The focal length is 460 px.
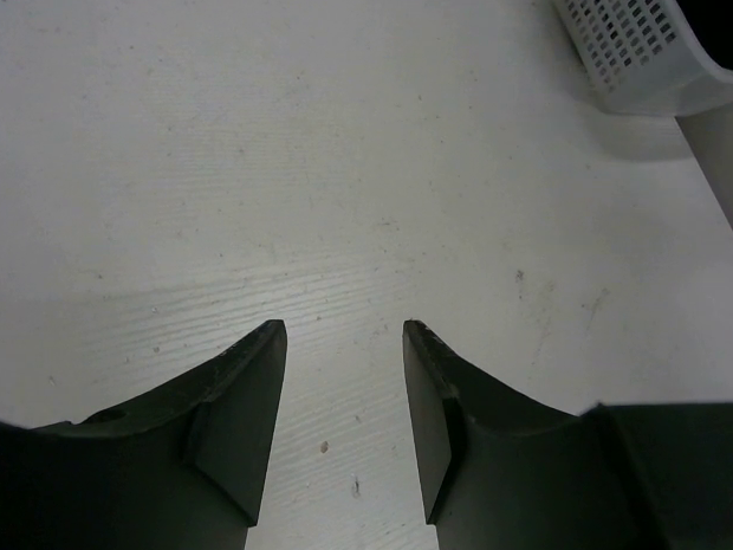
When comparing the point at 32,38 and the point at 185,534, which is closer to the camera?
the point at 185,534

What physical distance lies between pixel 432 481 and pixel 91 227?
0.674 feet

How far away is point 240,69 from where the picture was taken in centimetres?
29.3

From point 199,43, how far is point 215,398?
0.27m

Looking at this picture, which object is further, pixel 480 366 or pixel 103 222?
pixel 480 366

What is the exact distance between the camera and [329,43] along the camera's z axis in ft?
1.11

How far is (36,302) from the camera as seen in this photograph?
0.20 metres

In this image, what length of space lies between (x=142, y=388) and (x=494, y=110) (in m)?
0.35

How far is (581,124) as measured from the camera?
1.526 feet

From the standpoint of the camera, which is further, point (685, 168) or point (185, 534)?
point (685, 168)

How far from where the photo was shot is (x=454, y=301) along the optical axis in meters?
0.31

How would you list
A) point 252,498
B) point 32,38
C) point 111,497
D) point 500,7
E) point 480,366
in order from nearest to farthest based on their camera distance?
point 111,497 → point 252,498 → point 32,38 → point 480,366 → point 500,7

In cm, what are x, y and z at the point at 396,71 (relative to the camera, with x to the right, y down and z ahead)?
(2.4, -15.9, 36.1)

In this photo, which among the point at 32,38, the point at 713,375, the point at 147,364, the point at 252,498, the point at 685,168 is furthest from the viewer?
the point at 685,168

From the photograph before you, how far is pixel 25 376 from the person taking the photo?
0.19 metres

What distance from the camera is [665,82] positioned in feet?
1.40

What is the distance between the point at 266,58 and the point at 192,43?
0.05 metres

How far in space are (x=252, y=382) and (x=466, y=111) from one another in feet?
1.11

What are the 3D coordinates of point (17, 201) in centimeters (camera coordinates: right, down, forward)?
(-16.3, -3.4, 21.0)

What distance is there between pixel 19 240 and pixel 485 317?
272 millimetres

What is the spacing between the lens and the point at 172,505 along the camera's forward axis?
6.4 cm

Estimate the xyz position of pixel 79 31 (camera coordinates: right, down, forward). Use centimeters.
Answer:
(-15.9, -13.5, 25.1)

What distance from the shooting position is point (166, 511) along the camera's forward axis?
0.06 meters
